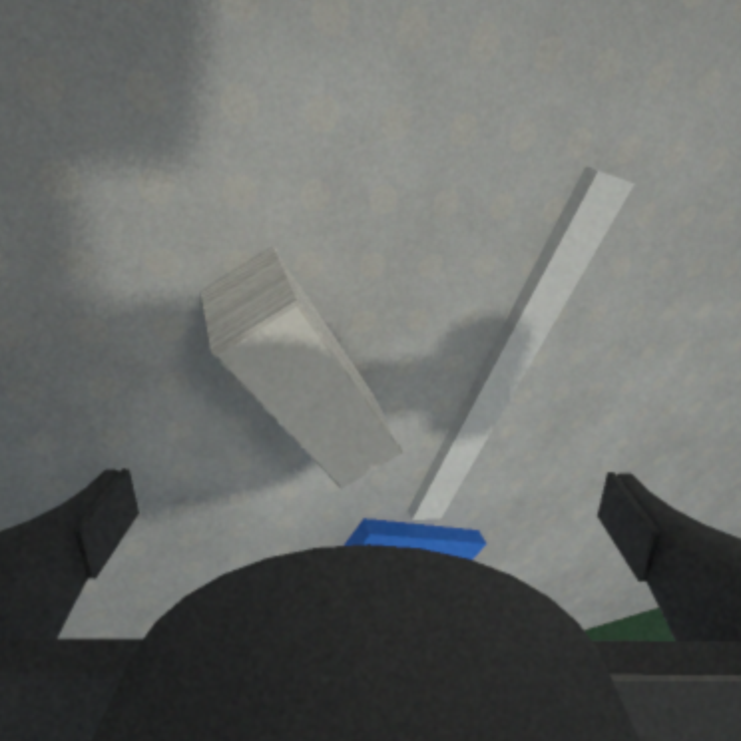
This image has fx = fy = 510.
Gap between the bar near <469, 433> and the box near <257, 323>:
4 cm
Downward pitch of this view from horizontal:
49 deg
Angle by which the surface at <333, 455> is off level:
0 deg
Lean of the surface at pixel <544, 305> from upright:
90 deg
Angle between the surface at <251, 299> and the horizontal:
90 deg
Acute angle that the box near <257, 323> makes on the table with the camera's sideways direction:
64 deg
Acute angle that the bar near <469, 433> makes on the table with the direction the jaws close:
72 deg
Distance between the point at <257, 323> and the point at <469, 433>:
11 cm
